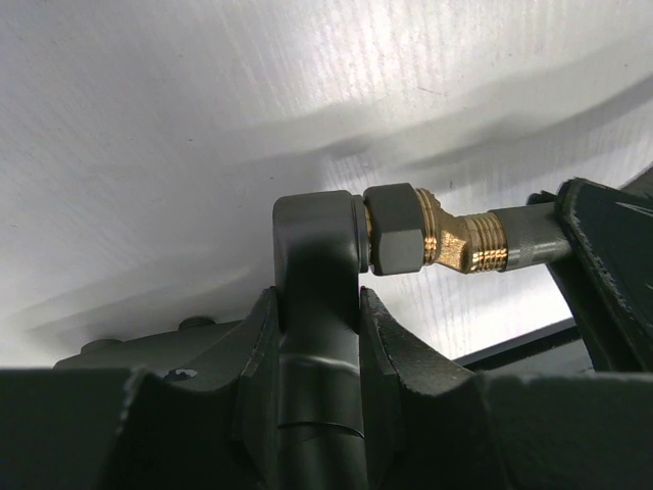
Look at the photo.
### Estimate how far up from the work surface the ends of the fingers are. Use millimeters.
31

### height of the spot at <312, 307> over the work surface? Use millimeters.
47

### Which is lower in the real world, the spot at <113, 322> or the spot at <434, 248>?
spot at <113, 322>

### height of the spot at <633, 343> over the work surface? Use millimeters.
80

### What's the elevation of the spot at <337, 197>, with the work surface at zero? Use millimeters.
27

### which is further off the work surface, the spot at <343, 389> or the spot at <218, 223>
spot at <343, 389>

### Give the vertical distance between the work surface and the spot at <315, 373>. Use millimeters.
62

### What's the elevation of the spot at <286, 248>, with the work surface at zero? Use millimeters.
37

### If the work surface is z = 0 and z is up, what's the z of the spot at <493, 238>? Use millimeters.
43

